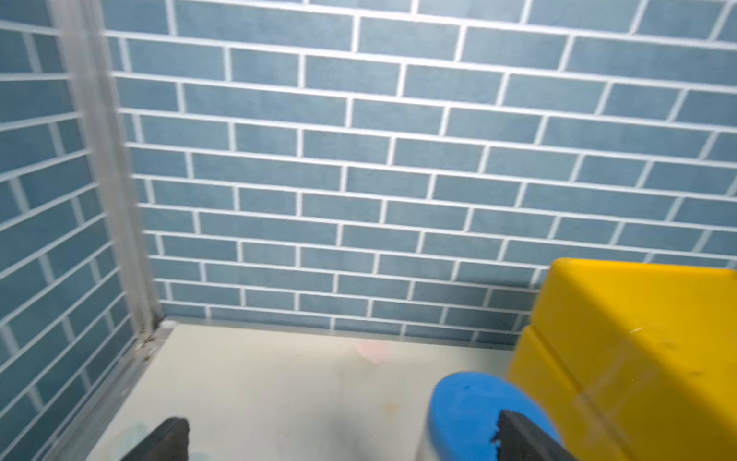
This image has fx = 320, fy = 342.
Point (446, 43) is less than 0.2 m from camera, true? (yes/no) no
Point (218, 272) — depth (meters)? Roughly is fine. It's roughly 0.50 m from the lens.
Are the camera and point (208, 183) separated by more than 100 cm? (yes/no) no
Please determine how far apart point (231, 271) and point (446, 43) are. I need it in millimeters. About 424 mm, straight-line.
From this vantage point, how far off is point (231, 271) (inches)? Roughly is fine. Close to 20 in.
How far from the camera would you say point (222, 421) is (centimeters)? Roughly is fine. It's roughly 36 cm from the lens.
